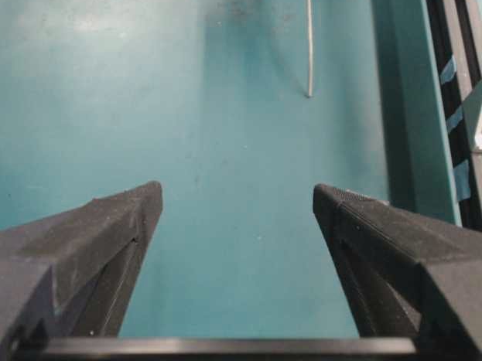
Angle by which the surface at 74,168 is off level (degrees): 0
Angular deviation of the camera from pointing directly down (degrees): 24
